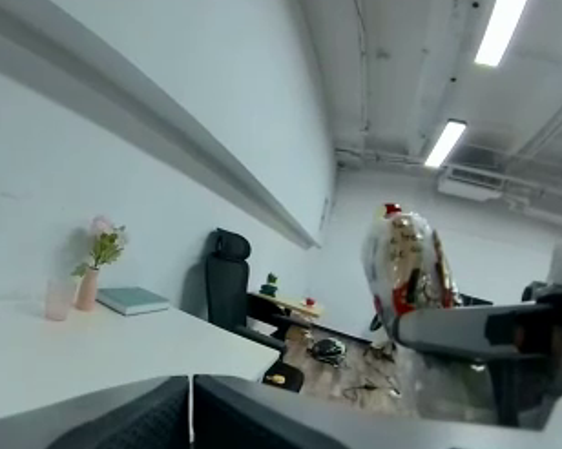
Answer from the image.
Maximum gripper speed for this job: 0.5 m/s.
How far off is the surface at (385,163) from whoever took this picture (metres)? Use a full sentence. The camera is separated from the surface at (385,163) by 5.224 m.
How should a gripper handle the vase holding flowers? Grip gently and keep it upright.
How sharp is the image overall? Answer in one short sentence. The image is somewhat soft and lacks fine detail.
Estimate how far from the lens the spot @ (405,265) is. Report lengths in metres. Use a full sentence. Relative to the camera, the spot @ (405,265) sits at a depth of 0.245 m.
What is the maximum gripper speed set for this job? 0.5 m/s
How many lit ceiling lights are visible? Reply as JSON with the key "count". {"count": 2}
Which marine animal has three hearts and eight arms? An octopus
